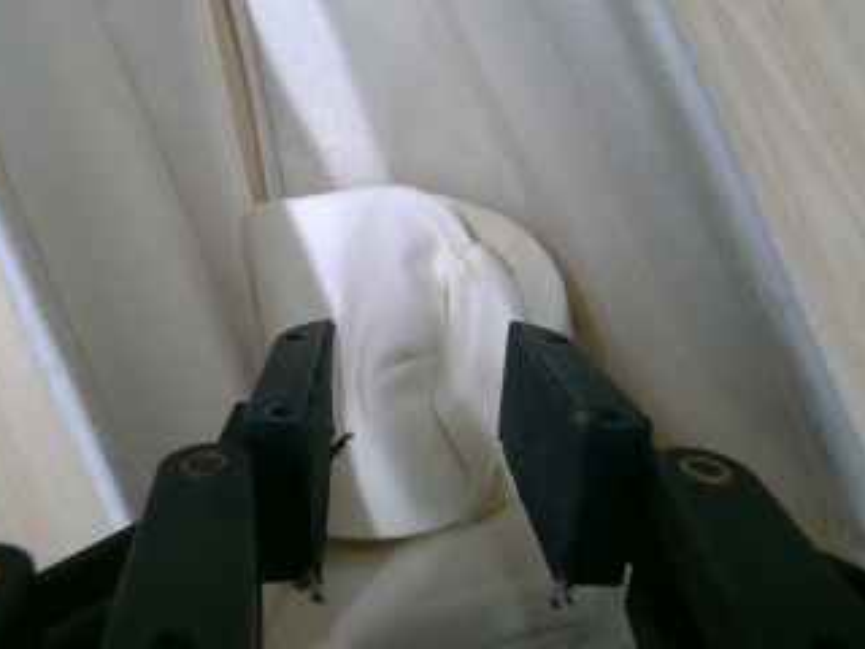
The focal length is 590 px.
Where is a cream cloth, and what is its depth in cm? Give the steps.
Pixel: (393, 260)
Edges: (391, 189), (447, 522)
Span in the image = √((447 - 391)² + (522 - 189)²) = 338 px
Actual span ≈ 8.0 cm
Distance from the camera = focal length × actual span / span in the image = 590 × 8.0 / 338 = 14.0 cm
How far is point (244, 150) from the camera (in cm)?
17.9
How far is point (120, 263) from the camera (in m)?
0.118
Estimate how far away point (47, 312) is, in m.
0.085
